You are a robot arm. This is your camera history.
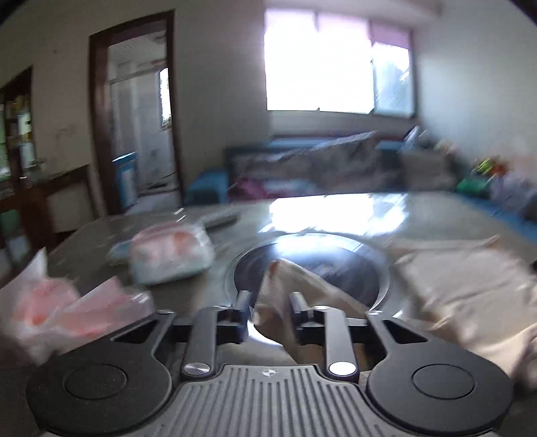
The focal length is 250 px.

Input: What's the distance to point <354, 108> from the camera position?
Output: approx. 2.56 m
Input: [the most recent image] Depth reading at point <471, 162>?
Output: approx. 1.86 m
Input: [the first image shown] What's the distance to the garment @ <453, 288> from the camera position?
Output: approx. 0.28 m
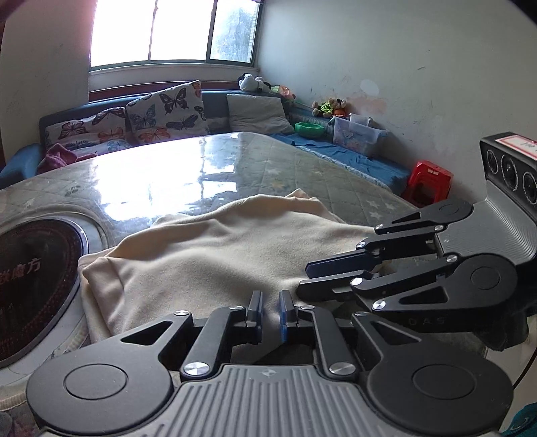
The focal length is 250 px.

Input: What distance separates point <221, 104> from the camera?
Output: approx. 1.86 m
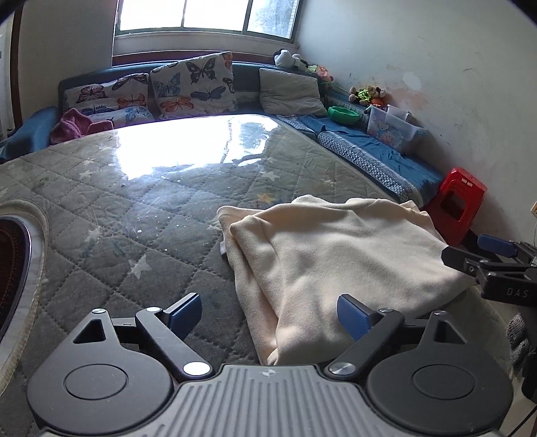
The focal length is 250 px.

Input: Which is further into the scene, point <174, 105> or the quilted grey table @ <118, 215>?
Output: point <174, 105>
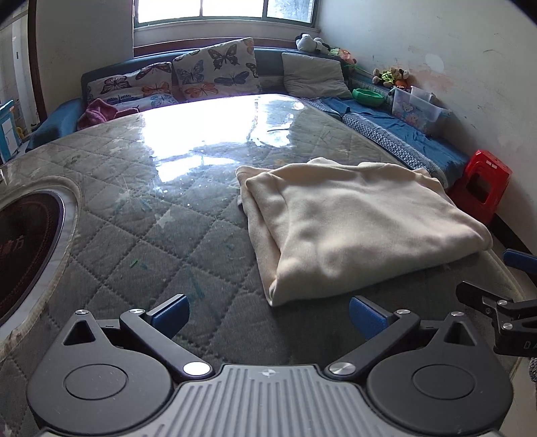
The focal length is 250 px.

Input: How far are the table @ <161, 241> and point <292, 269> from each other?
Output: approx. 0.12 m
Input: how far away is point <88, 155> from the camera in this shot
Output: approx. 0.31 m
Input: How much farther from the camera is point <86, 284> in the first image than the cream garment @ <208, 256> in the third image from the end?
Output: 0.14 m
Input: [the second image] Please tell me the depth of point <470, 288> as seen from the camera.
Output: approx. 0.10 m
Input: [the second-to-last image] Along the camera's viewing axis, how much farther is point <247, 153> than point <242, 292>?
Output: approx. 0.20 m
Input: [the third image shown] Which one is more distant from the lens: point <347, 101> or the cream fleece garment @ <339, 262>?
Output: point <347, 101>
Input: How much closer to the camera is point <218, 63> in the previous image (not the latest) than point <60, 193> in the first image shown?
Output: 0.32 m
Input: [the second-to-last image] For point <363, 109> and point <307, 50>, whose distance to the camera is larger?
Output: point <307, 50>
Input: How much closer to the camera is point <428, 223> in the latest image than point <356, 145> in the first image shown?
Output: 1.61 m
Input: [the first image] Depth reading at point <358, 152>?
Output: approx. 1.84 m
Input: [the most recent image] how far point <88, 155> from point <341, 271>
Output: approx. 0.40 m
